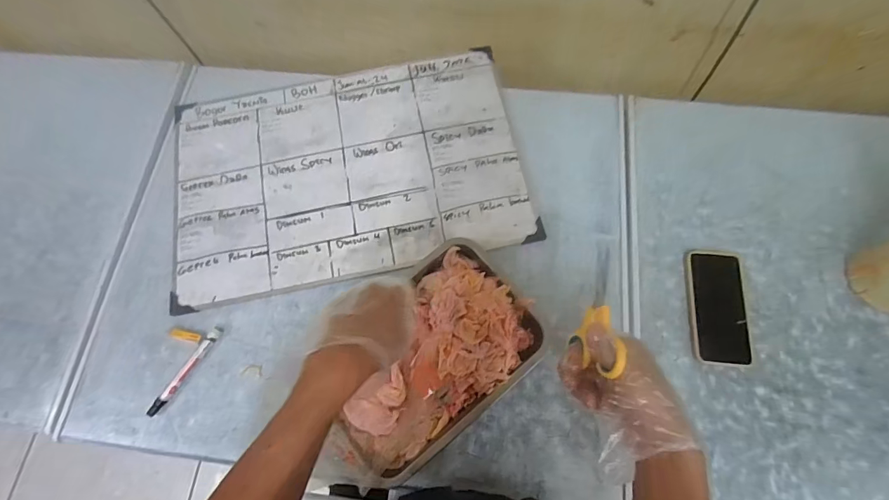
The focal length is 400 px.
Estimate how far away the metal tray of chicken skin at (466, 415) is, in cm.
54.2
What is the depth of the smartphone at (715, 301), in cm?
58.6
